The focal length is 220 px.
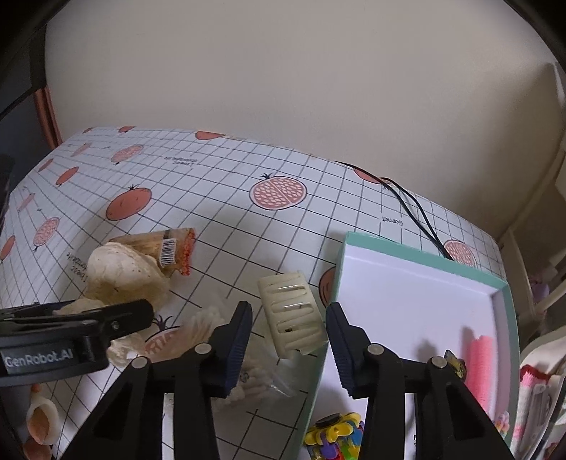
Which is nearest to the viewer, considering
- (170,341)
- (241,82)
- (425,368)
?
(425,368)

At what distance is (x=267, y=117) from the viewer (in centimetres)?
38.5

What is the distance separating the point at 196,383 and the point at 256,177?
0.839 feet

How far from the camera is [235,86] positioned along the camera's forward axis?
1.171 feet

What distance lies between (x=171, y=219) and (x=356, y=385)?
23.1 cm

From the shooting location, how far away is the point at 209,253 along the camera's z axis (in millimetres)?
196

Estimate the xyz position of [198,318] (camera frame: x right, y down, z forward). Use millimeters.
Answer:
(-58, 59, 134)

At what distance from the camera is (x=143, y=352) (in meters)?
0.123

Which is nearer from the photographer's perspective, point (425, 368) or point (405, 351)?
point (425, 368)

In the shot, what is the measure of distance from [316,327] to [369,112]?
344mm

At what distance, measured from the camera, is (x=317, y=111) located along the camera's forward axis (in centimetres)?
34.5

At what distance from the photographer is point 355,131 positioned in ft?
1.125

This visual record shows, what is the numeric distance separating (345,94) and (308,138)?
4.40 inches

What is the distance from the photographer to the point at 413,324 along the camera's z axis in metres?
0.156

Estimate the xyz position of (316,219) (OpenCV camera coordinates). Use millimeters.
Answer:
(36, -12, 237)

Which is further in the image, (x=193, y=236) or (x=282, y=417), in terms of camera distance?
(x=193, y=236)

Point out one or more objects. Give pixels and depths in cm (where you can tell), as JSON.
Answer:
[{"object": "cloth", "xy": [121, 273], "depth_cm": 12.7}, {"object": "packet", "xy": [172, 248], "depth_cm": 16.6}, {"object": "teal box", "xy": [419, 283], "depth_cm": 18.3}, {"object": "colourful toy", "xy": [336, 437]}, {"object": "black cable", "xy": [415, 205]}, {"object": "shell", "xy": [39, 420]}]

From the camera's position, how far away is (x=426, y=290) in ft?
0.586
